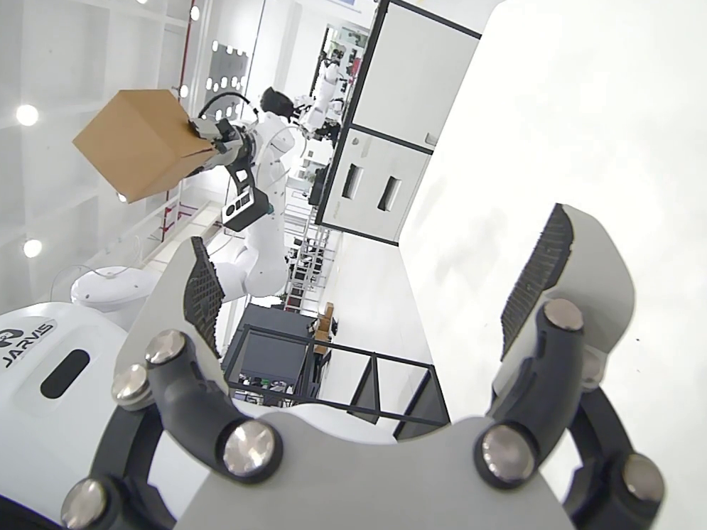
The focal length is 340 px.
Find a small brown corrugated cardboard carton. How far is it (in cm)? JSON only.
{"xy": [139, 141], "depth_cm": 32.5}
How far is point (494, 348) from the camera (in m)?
0.40
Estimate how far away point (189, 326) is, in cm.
8.4
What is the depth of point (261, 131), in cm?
54.7
